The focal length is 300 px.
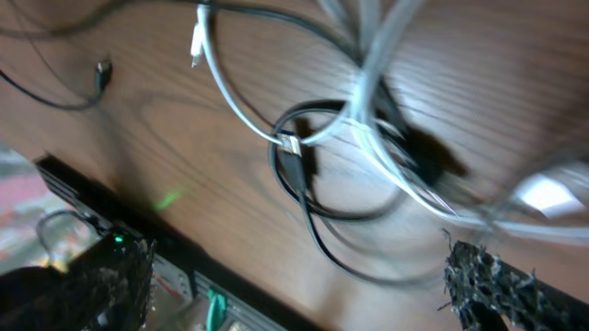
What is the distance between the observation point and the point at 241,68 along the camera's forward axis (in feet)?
0.570

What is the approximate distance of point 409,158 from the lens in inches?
5.85

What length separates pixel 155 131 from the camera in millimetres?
255

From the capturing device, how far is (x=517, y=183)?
5.18 inches

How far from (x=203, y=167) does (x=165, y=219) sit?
0.135 metres

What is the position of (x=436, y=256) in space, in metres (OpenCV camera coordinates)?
(0.086, 0.055, 0.176)

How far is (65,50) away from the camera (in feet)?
0.849

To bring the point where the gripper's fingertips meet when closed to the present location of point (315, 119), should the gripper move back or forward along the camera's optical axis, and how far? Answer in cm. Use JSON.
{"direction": "forward", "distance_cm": 7.2}

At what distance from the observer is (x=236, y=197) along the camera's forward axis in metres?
0.247

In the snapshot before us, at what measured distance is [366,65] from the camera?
0.137 meters

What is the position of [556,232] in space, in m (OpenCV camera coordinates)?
(0.120, 0.031, 0.134)

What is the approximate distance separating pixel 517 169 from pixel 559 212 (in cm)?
2.7

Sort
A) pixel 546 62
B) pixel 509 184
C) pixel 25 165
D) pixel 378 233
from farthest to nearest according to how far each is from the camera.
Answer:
pixel 25 165, pixel 378 233, pixel 509 184, pixel 546 62

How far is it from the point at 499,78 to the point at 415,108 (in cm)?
3.3

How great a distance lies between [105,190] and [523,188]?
1.436 feet

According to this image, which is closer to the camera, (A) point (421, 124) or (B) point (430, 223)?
(A) point (421, 124)

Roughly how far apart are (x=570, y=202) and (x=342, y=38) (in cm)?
12.0

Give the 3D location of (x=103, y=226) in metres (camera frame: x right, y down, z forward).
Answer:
(-0.239, 0.080, 0.376)

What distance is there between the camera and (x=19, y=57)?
31.1 cm

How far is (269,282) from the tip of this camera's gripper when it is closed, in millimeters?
223

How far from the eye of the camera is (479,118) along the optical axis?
12.5 centimetres

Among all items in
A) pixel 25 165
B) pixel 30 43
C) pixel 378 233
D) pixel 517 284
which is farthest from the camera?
pixel 25 165

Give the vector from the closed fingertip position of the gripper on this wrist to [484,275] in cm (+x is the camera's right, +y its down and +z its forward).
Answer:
(4.7, -0.8, -2.3)

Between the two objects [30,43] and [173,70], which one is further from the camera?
[30,43]

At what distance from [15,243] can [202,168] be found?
91.9 centimetres

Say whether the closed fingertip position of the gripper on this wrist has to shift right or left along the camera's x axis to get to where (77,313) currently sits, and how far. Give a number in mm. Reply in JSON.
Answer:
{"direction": "left", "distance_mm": 50}

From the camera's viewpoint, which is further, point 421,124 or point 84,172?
point 84,172
